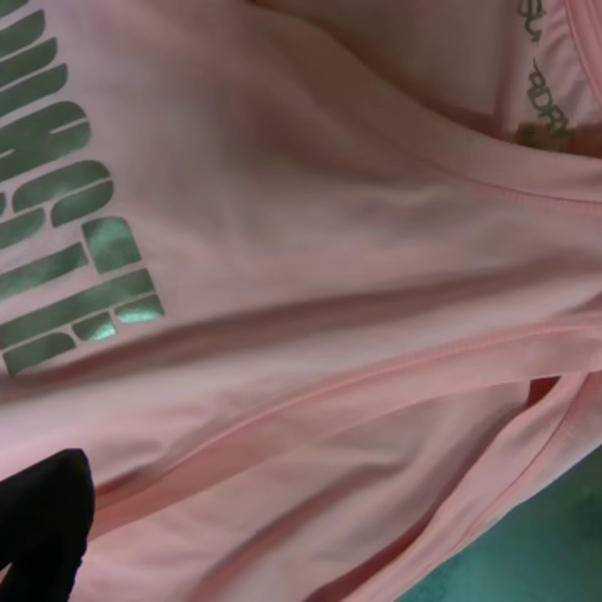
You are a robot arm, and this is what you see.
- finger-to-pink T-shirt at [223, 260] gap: 124 millimeters
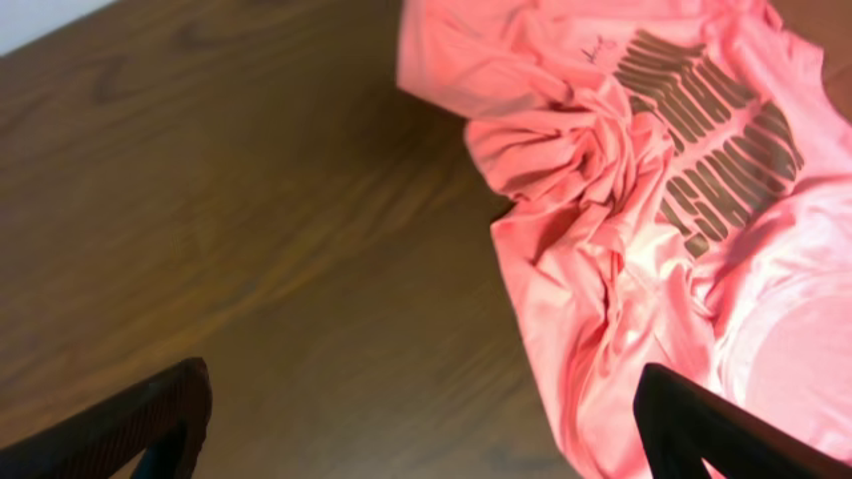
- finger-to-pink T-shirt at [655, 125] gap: 324 millimeters
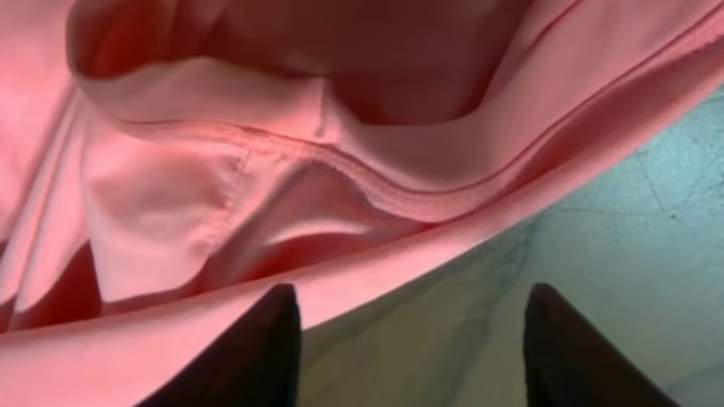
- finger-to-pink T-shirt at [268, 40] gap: 65 millimeters
